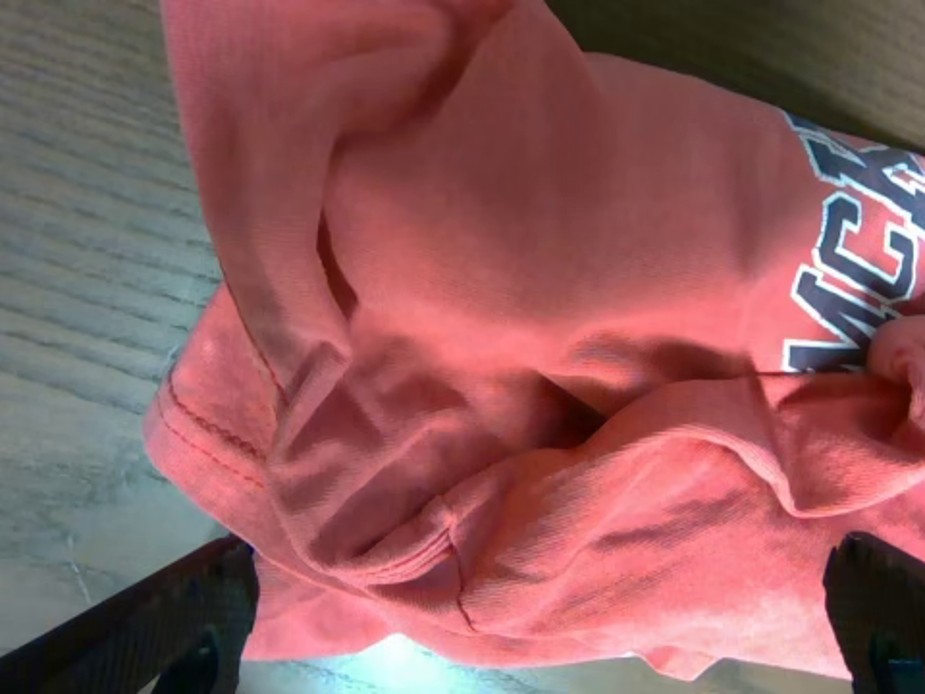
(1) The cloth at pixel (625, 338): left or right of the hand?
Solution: right
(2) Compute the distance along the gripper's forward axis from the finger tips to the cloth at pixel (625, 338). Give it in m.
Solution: 0.048 m
